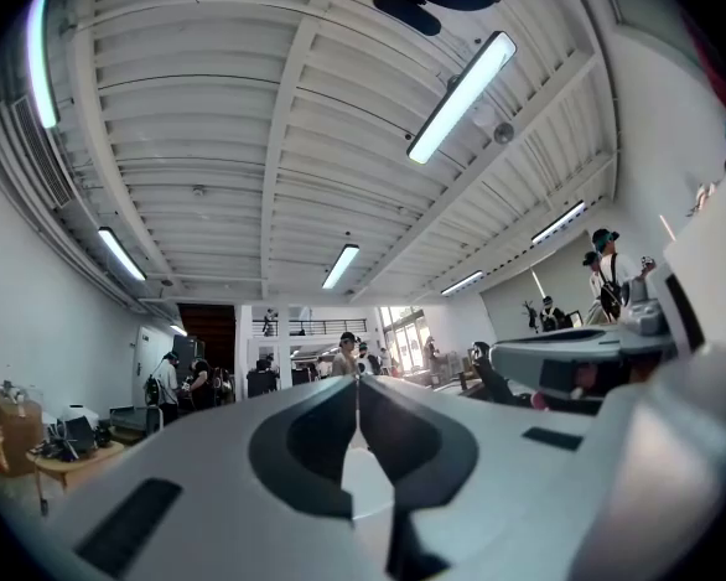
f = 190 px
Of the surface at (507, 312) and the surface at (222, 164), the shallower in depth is the surface at (222, 164).
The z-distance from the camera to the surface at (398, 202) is 6.9 feet.
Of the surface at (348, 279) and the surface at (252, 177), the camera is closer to the surface at (252, 177).
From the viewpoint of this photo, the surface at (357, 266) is 10.9 feet away.
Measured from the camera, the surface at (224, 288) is 10.5 feet away.
